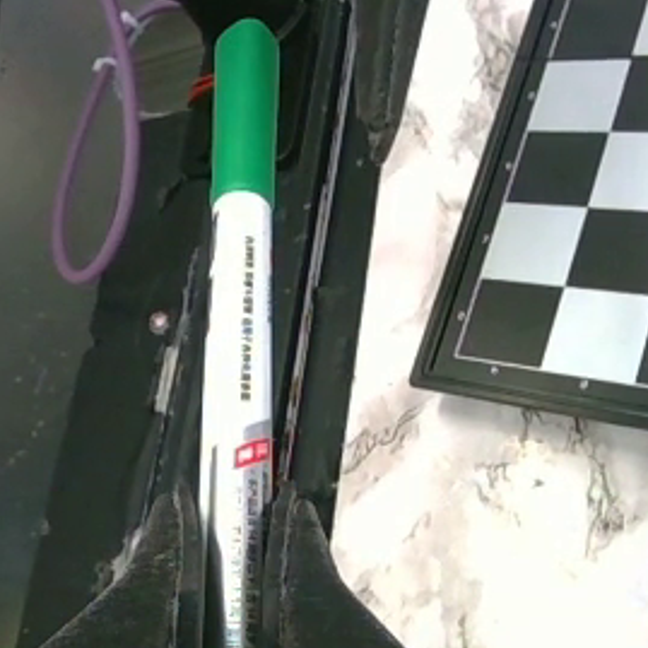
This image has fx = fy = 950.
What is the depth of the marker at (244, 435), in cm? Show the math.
True size ≈ 1.0 cm
Edge pixels: (201, 435), (270, 436)
Size in pixels = √((270 - 201)² + (436 - 435)²) = 69 px
Depth = focal length · true size / size in pixels = 950 · 1.0 / 69 = 13.8 cm
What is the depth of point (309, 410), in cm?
43.7
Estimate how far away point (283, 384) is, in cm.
44.7
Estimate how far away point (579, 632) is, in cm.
34.2
